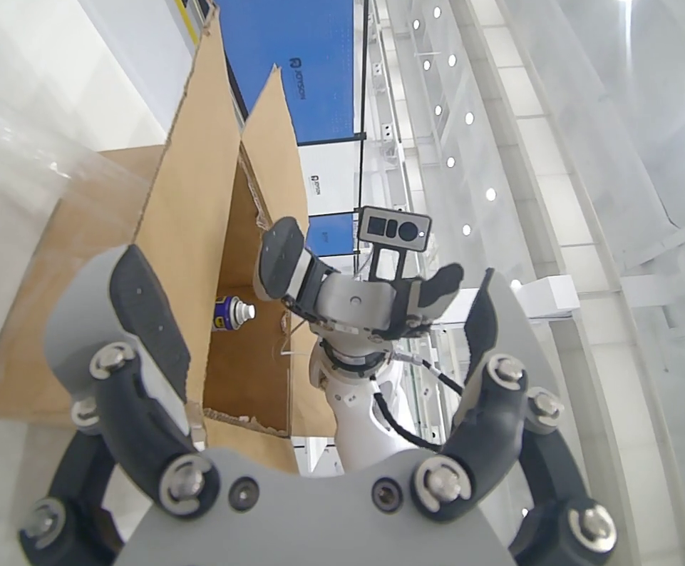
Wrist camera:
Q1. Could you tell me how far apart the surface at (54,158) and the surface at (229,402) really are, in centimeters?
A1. 38.3 centimeters.

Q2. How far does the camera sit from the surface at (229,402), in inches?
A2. 19.9 inches.

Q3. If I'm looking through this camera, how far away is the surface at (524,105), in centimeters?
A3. 514.6 centimeters.

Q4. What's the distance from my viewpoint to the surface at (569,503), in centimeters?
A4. 7.3 centimeters.

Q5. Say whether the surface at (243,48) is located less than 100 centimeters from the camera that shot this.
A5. No.

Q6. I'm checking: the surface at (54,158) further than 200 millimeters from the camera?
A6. Yes.

